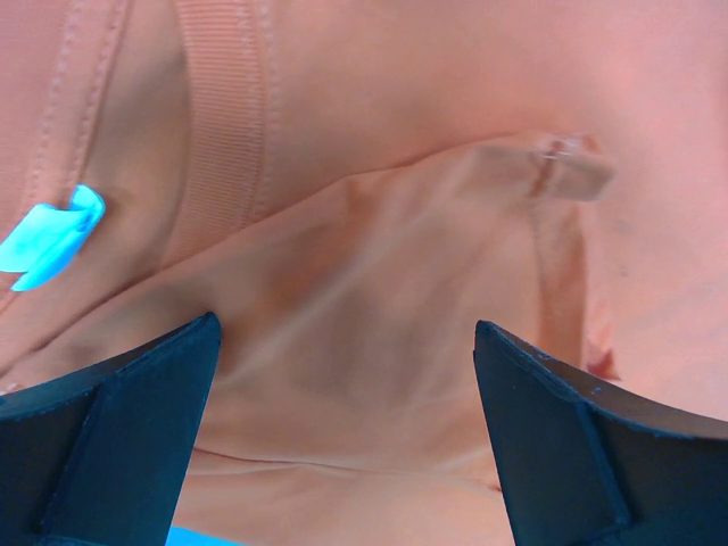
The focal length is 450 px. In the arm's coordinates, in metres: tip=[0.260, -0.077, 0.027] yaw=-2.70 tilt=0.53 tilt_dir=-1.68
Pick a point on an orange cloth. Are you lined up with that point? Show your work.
Orange cloth: at (360, 179)
Where the gripper would land: (333, 304)
Offset right in the image ≈ 0.010 m
Offset up in the image ≈ 0.046 m
Image right, in the arm's axes = (cos(yaw), sin(yaw)) = (cos(-2.70), sin(-2.70)) = (-0.904, -0.427)
Image up, in the arm's axes = (-sin(yaw), cos(yaw)) = (0.427, -0.904)
Move = offset right × image right + offset up × image up = 0.010 × (-0.904, -0.427) + 0.046 × (0.427, -0.904) = (0.011, -0.046) m
Target = tip + move = (0.260, -0.077) + (0.011, -0.046) = (0.271, -0.123) m
Length of the move = √(0.011² + (-0.046)²) = 0.047 m
Lined up (within 0.02 m)? 0.047 ≥ 0.02, so no
